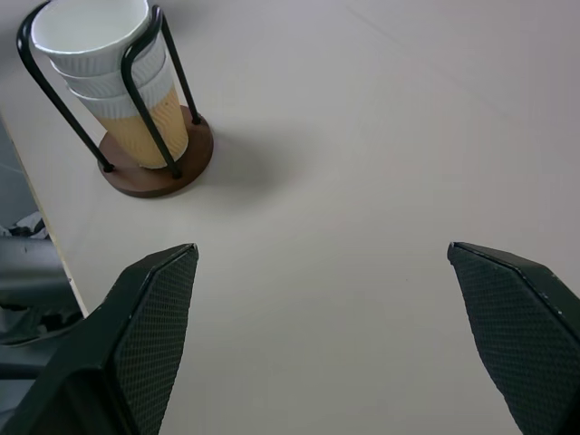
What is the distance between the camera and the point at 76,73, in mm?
Around 215 millimetres.
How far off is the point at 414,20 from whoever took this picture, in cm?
Around 42.7 centimetres.
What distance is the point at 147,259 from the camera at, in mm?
Around 84 millimetres.
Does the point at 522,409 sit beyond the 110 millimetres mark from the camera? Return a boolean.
False
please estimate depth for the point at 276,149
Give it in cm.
Around 32.9 centimetres.
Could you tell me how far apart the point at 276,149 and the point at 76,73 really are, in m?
Around 0.167 metres.
